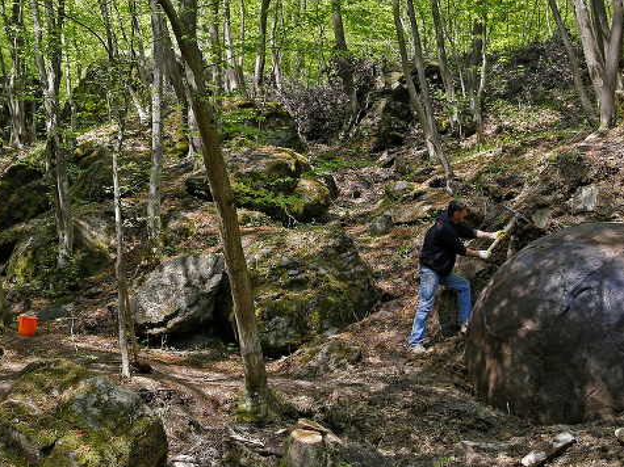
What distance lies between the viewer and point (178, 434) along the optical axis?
16.8 feet

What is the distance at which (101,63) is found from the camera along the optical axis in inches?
336

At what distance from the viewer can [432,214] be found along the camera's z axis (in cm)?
1122

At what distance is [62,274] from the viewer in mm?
10767

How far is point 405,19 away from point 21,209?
57.8 feet

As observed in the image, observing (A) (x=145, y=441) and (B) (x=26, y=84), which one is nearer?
(A) (x=145, y=441)

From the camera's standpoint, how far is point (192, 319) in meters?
8.68

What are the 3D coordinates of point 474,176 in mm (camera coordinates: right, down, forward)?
(2997, -1113, 12161)

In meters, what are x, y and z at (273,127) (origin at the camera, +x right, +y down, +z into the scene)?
(-0.97, -2.61, 14.83)

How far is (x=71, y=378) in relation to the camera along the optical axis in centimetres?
454

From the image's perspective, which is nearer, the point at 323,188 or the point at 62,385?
the point at 62,385

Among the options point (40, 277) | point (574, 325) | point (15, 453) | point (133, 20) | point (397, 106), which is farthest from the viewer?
point (397, 106)

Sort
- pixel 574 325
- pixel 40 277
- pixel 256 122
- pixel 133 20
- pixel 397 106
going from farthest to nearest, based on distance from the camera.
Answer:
pixel 397 106 > pixel 256 122 > pixel 40 277 > pixel 133 20 > pixel 574 325

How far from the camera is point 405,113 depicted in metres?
18.5

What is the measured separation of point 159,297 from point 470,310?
429 centimetres

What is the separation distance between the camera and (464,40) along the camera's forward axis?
22326mm

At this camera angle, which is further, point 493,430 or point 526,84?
point 526,84

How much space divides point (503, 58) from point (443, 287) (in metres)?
14.6

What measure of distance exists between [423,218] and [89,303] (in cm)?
605

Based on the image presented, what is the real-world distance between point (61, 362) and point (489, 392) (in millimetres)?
3800

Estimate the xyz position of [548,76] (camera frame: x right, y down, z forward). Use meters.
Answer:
(7.13, -4.90, 20.02)

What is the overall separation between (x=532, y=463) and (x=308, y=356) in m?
3.40

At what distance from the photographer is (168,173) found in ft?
45.7
